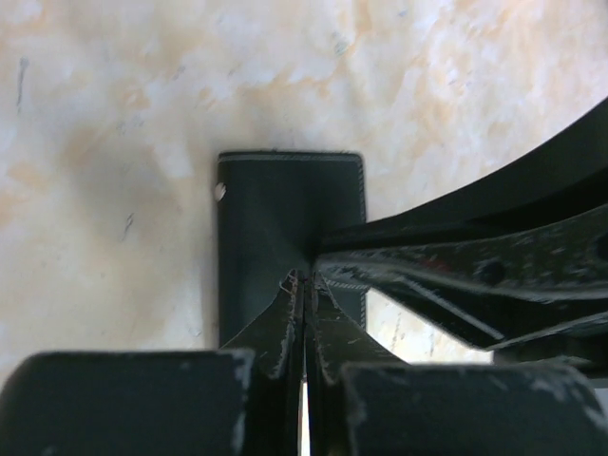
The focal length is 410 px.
Quick one: how much further out is point <547, 126> than point <254, 256>? Measure in centimetres. Format: JSON

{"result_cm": 19.1}

ok so point <336, 66> and point <598, 284>, which one is further away from the camera in this shot
Format: JSON

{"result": "point <336, 66>"}

Compare the depth of point <548, 85> and point <152, 232>. Which is farther? Format: JSON

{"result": "point <548, 85>"}

